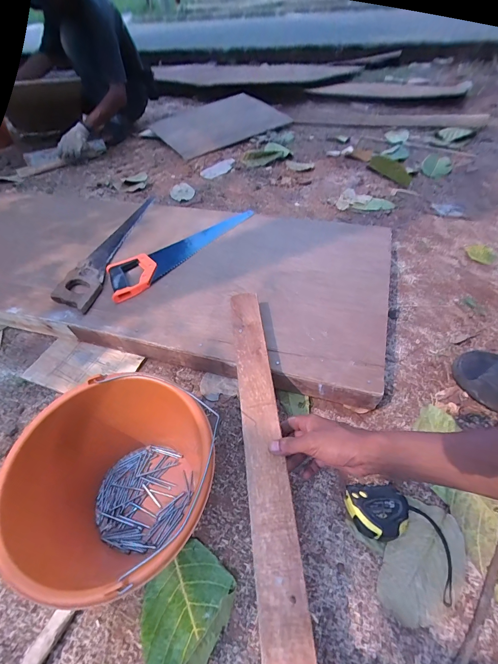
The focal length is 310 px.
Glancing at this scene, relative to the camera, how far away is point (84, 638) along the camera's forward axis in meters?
0.401

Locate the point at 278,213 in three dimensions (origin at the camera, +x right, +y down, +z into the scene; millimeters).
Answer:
(100, -397, 1057)

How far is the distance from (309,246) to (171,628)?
729 millimetres

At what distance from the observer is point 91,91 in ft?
4.832

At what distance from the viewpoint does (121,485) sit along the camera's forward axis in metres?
0.507

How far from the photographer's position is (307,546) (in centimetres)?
45.1

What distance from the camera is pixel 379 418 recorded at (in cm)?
56.5

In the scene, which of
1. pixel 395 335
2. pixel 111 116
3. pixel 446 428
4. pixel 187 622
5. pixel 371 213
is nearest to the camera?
pixel 187 622

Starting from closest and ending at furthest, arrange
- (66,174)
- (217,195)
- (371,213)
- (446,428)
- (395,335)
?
(446,428), (395,335), (371,213), (217,195), (66,174)

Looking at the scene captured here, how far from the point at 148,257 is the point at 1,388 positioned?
42.2 centimetres

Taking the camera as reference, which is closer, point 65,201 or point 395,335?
point 395,335

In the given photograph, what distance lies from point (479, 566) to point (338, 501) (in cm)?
18.9

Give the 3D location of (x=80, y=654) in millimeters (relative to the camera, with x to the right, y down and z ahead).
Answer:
(-210, 403, 392)

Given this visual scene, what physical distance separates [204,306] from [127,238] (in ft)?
1.162

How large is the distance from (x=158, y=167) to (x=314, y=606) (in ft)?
5.003

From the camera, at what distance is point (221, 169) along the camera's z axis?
1.320 metres

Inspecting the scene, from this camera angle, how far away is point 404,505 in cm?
44.0

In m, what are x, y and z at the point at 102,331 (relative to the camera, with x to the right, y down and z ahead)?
(-0.304, -0.001, 0.652)

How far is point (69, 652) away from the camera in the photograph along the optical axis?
39.6 cm

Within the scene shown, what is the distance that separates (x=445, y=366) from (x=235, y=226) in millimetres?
611

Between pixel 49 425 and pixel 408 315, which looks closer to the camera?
pixel 49 425

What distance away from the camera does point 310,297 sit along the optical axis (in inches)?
26.07
